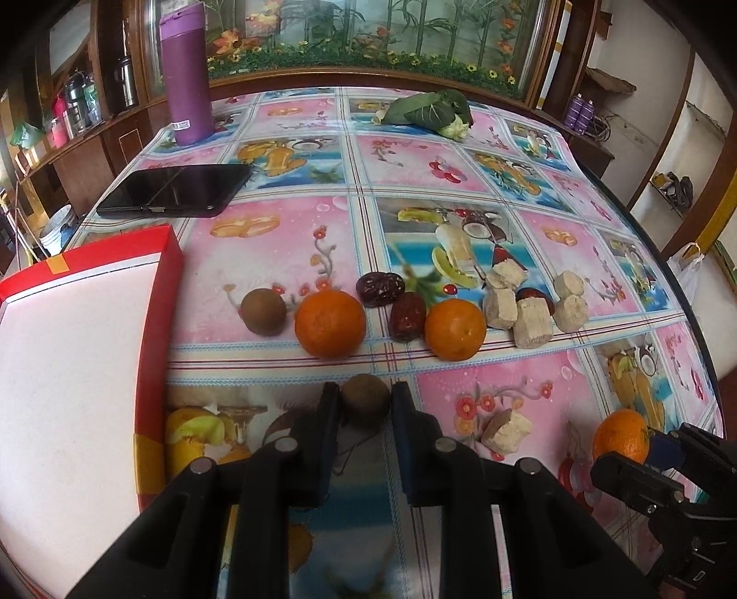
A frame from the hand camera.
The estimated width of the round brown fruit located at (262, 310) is 2.3 cm.
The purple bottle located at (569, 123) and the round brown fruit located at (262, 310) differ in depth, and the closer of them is the round brown fruit.
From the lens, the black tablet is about 19.4 cm away.
